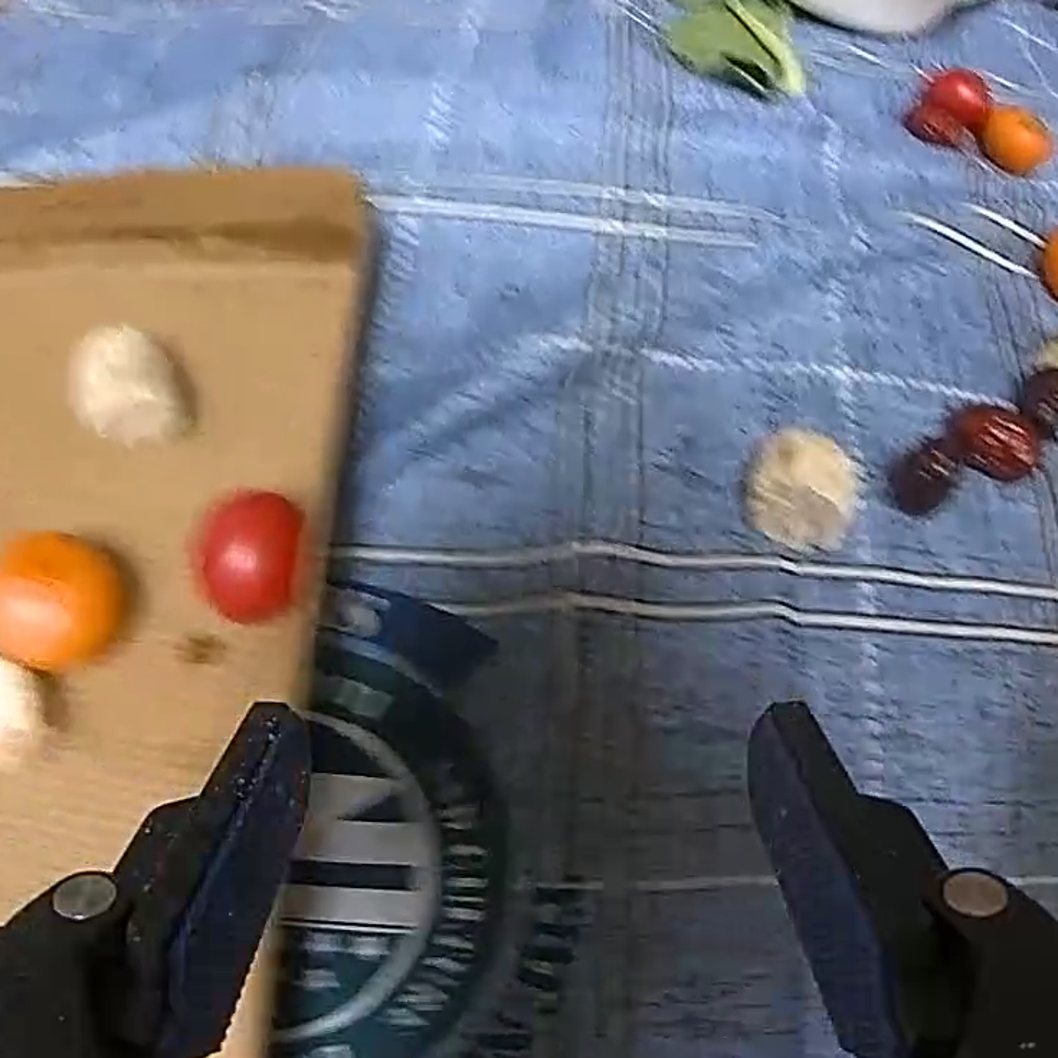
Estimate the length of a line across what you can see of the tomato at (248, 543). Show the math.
Real span ≈ 3.2 cm
Edges: (238, 620), (255, 491)
Span in the image = √((255 − 238)² + (620 − 491)²) = 130 px
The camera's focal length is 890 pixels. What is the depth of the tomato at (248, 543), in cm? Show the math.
Distance = focal length × real span ÷ span in the image = 890 × 3.2 ÷ 130 = 21.9 cm
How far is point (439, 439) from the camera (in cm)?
24.7
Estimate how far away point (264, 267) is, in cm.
28.0
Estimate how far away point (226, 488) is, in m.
0.237
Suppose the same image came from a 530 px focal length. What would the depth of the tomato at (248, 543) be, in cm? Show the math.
Distance = focal length × real span ÷ span in the image = 530 × 3.2 ÷ 130 = 13.0 cm
